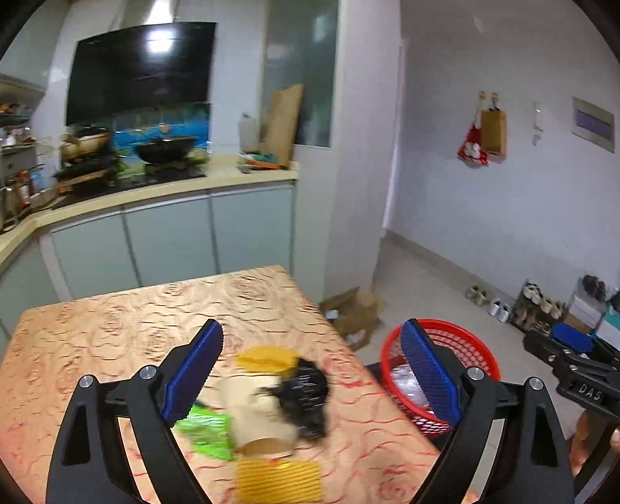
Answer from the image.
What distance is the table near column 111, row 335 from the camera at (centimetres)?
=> The camera is separated from the table near column 111, row 335 by 27.5 centimetres.
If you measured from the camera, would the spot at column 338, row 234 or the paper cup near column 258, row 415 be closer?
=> Of the two, the spot at column 338, row 234 and the paper cup near column 258, row 415, the one nearest the camera is the paper cup near column 258, row 415.
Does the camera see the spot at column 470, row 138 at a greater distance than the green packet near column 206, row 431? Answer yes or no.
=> yes
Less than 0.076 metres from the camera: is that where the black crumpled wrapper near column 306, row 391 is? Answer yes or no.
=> no
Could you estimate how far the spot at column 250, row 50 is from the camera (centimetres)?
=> The camera sees the spot at column 250, row 50 at a depth of 110.3 centimetres.
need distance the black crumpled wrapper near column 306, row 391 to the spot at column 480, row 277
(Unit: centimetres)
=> The straight-line distance between the black crumpled wrapper near column 306, row 391 and the spot at column 480, row 277 is 205.1 centimetres.
